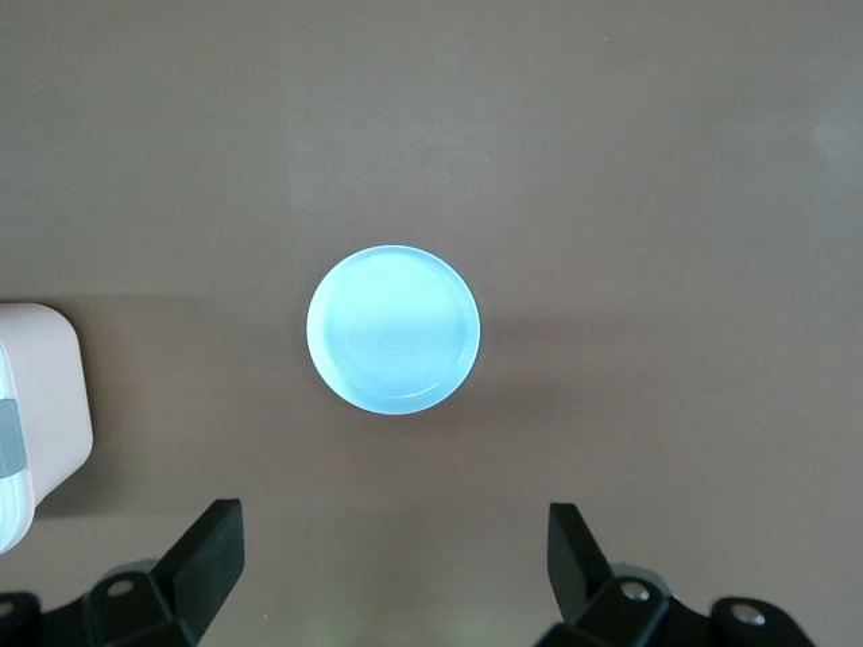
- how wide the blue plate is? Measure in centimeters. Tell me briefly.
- Roughly 18.5 centimeters.
